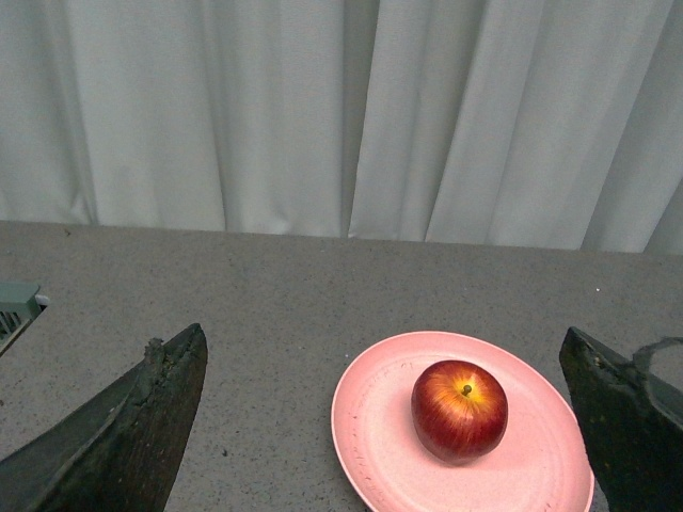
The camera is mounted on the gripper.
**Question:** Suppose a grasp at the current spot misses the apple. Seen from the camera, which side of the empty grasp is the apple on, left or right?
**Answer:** right

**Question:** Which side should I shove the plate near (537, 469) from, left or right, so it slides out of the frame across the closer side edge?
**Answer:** left

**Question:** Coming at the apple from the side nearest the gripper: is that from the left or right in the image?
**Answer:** left

